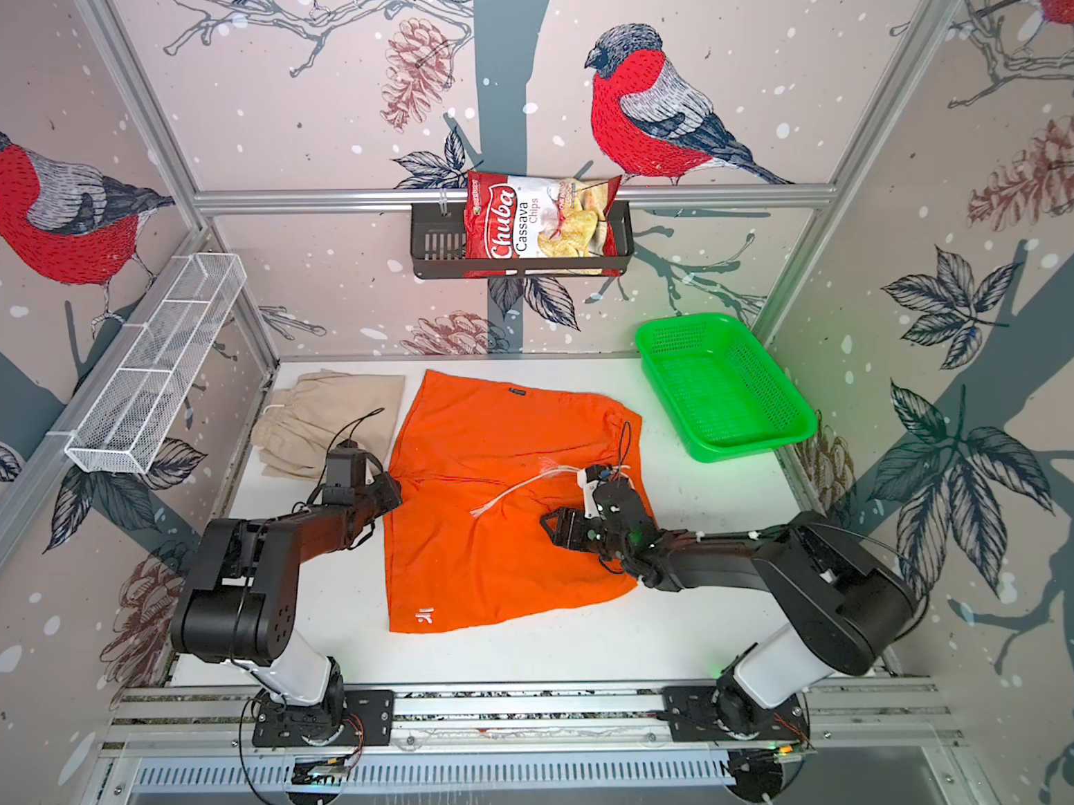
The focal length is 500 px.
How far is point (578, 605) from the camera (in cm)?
84.8
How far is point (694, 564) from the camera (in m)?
0.622
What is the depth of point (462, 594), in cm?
86.8
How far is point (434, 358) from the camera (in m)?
1.260
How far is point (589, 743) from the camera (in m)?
0.732
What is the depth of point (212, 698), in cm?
78.1
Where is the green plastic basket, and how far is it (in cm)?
(703, 372), 120.1 cm
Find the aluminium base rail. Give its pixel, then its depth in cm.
(583, 734), 73.3 cm
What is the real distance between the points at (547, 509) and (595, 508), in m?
0.211
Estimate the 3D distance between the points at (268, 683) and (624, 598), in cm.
56.8
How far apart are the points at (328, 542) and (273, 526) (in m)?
0.146
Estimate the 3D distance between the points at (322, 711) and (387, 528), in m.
0.343
